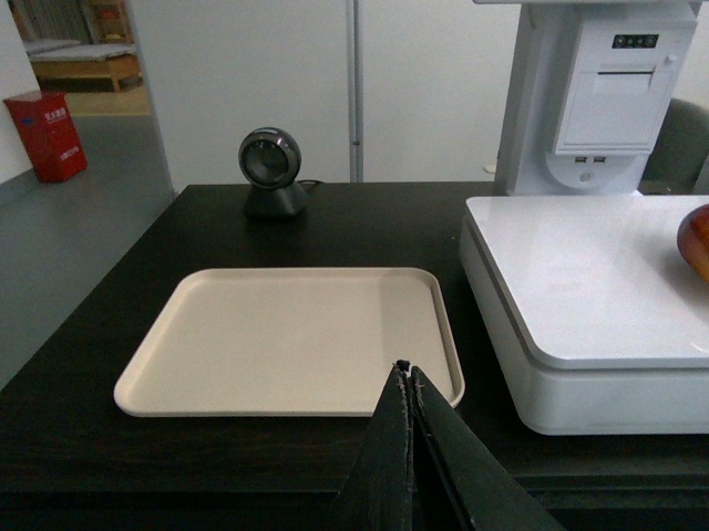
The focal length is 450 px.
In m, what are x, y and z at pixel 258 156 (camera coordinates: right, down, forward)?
(-0.159, -0.178, 0.661)

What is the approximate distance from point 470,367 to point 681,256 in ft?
0.685

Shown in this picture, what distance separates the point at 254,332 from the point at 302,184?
16.43 inches

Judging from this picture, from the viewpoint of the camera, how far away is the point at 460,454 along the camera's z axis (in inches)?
2.83

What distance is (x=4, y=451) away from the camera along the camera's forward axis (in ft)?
1.149

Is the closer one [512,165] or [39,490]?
[39,490]

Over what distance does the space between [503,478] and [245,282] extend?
19.87 inches

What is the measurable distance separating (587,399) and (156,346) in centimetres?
38.9

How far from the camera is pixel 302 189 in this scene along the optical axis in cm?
72.7

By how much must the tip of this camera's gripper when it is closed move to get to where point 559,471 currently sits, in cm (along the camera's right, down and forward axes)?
(13.3, 12.2, 22.6)

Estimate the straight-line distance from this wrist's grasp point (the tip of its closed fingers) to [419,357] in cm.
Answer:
33.3

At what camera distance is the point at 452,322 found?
473 millimetres

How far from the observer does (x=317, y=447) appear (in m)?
0.349

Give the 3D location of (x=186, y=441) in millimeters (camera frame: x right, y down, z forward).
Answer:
(-143, 133, 355)

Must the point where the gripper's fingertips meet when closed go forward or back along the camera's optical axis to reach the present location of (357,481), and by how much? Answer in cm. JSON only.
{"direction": "back", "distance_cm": 3.3}

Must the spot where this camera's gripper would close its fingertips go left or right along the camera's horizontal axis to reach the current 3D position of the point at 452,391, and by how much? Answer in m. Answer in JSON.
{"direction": "right", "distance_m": 0.066}

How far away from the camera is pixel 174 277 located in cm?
56.2

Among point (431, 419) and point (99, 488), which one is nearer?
point (431, 419)

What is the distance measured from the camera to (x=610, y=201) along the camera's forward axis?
1.714 ft

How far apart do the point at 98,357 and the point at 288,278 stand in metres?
0.217

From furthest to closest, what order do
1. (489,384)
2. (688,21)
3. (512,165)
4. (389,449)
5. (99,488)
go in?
(512,165) > (688,21) > (489,384) > (99,488) > (389,449)

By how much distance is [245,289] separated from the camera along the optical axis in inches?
20.93

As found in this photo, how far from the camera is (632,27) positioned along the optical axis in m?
0.477

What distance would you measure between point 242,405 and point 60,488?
0.458 feet

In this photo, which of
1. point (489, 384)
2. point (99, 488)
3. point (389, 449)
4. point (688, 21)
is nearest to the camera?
point (389, 449)

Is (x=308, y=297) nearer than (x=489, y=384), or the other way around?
(x=489, y=384)

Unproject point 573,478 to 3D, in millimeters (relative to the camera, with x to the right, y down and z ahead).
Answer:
(151, 148, 323)
